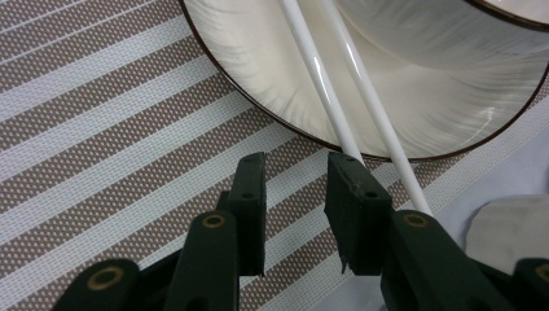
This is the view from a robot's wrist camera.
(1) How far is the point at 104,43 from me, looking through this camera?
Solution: The point at 104,43 sits about 12.7 centimeters away.
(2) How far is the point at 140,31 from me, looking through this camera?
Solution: The point at 140,31 sits about 13.1 centimeters away.
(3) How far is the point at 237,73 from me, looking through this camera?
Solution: The point at 237,73 sits about 11.1 centimeters away.
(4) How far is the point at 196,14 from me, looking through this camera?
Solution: The point at 196,14 sits about 10.8 centimeters away.
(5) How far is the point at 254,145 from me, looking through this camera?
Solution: The point at 254,145 sits about 13.3 centimeters away.
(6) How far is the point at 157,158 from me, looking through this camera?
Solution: The point at 157,158 sits about 12.4 centimeters away.
